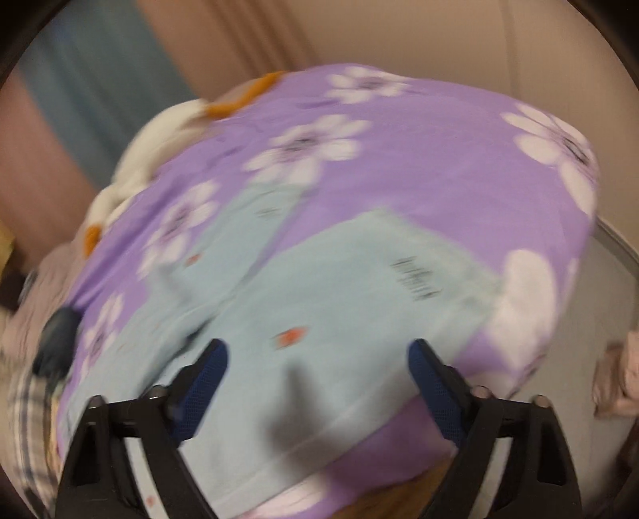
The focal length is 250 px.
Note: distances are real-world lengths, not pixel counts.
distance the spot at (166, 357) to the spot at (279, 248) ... 17.6 cm
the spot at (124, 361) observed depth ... 25.5 cm
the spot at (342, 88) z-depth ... 50.2 cm
